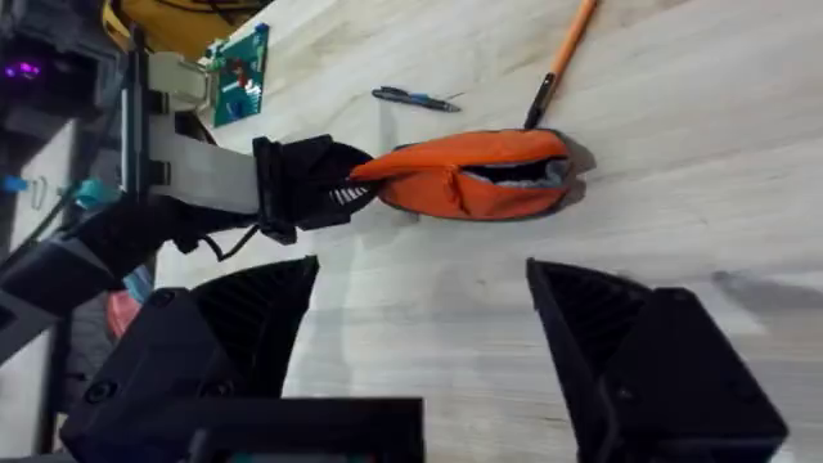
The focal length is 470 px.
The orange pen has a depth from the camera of 44 cm.
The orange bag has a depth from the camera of 39 cm.
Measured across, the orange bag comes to 8 cm.
